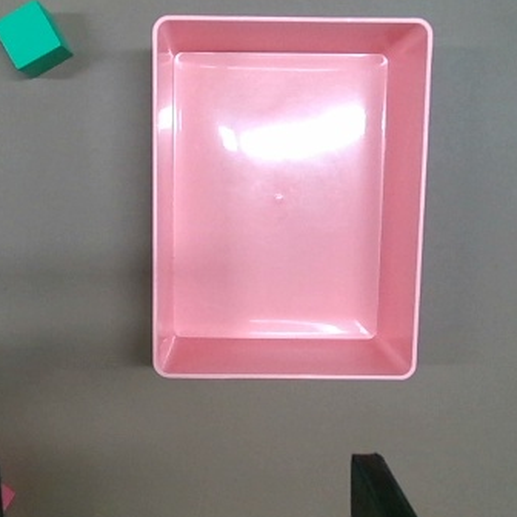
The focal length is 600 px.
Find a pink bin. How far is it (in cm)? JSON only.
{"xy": [293, 120], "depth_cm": 61.2}
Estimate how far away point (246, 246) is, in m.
0.630
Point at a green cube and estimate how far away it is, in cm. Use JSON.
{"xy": [33, 40], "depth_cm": 55.8}
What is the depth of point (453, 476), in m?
0.660
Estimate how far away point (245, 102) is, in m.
0.610
